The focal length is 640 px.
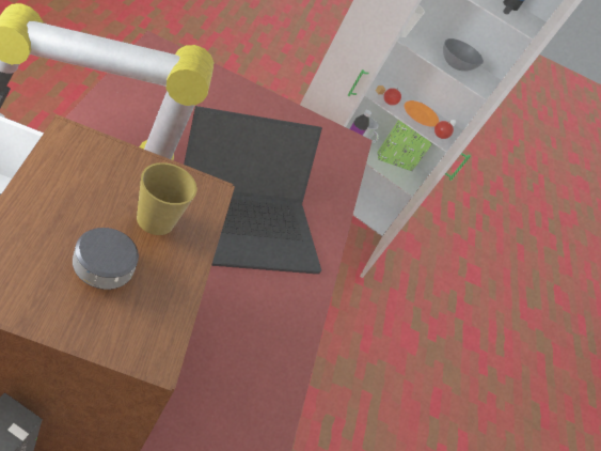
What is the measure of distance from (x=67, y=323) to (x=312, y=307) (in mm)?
721

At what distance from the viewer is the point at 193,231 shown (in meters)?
0.976

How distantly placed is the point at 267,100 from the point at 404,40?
0.867 metres

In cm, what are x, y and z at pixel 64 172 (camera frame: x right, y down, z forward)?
(-35.7, -8.0, 94.7)

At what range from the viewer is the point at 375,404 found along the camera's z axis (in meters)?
2.347

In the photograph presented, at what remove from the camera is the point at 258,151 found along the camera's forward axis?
5.024 ft

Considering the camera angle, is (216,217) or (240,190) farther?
(240,190)

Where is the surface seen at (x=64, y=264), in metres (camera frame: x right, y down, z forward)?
(-0.317, 0.053, 0.843)

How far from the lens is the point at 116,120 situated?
1.574 meters

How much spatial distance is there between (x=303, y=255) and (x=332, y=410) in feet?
3.085

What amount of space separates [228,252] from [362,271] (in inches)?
54.89

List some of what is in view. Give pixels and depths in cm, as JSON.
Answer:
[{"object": "box", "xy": [2, 442], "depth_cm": 80.2}, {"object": "cup", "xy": [165, 189], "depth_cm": 95.6}, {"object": "laptop", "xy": [261, 189], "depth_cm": 157.2}]

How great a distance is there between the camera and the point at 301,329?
4.530 feet

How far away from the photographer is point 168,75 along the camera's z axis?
1.124m

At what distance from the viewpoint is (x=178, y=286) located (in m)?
0.897

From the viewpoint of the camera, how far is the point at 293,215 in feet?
5.203
